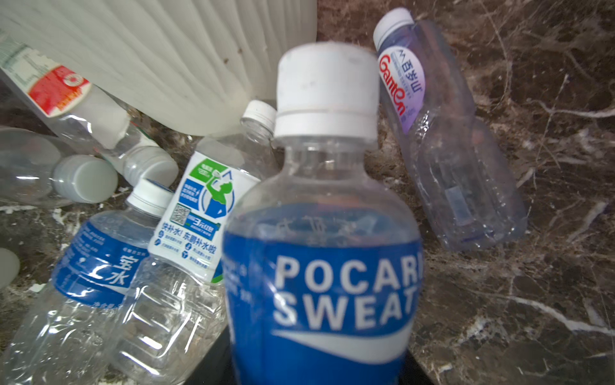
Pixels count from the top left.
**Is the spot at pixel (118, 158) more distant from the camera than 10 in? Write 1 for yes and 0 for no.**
0

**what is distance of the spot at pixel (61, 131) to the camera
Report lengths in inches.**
7 in

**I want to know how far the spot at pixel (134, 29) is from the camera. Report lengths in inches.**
4 in

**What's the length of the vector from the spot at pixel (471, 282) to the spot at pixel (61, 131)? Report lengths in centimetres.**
37 cm

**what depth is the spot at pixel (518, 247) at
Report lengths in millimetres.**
174 mm

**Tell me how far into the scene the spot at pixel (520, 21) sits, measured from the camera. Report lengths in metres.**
0.21 m

